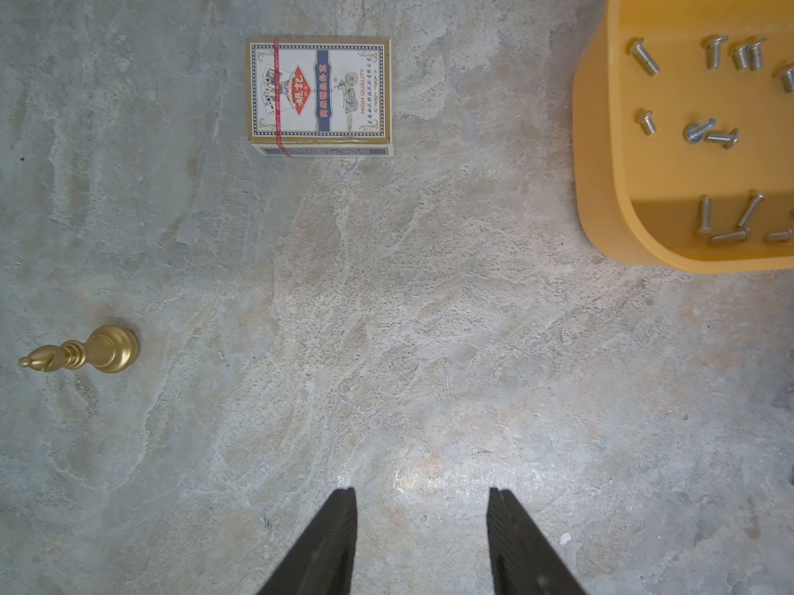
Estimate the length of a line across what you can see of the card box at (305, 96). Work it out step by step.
Real span ≈ 8.5 cm
Opposite edges: (248, 96), (390, 96)
Apparent span = 390 - 248 = 142 px
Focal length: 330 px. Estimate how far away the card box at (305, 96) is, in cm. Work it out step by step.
Depth = focal length * real span / apparent span = 330 * 8.5 / 142 = 19.8 cm
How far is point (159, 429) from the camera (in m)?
0.22
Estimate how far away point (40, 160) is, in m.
0.22
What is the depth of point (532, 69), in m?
0.22
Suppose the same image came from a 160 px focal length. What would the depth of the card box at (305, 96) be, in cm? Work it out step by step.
Depth = focal length * real span / apparent span = 160 * 8.5 / 142 = 9.6 cm
